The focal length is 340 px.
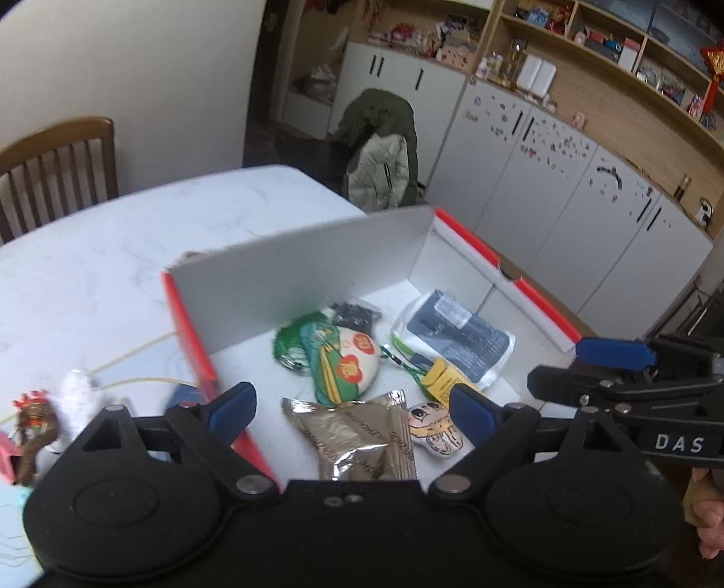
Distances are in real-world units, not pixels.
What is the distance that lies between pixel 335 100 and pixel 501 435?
2660mm

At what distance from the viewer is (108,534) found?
35mm

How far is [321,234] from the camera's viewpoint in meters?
0.271

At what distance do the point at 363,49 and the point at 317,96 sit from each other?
60.1 centimetres

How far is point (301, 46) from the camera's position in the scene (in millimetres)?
2194

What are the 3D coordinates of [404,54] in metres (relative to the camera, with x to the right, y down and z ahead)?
(0.306, -1.603, 1.661)

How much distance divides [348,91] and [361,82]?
0.144 metres

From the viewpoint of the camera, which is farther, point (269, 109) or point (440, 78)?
point (269, 109)

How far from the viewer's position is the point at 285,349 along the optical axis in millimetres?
290

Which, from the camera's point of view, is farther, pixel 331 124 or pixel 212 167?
pixel 331 124

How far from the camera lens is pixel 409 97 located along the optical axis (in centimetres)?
179.5

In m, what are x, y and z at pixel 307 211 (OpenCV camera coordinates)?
(-0.070, -0.143, 0.477)

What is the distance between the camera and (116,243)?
342mm

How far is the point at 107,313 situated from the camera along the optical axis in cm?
27.7

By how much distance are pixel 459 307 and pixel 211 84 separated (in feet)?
3.766

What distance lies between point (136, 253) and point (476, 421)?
39.7cm

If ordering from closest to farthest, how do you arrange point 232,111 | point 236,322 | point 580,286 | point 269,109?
1. point 236,322
2. point 232,111
3. point 580,286
4. point 269,109

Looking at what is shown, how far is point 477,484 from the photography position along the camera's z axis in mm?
57

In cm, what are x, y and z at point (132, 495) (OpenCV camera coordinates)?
(-4.2, 3.5, 4.6)

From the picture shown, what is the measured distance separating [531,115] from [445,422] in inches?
69.39

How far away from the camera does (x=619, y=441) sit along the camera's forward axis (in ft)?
0.203

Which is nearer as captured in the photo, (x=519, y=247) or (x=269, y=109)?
(x=519, y=247)

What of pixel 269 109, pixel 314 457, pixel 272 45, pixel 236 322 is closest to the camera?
pixel 314 457
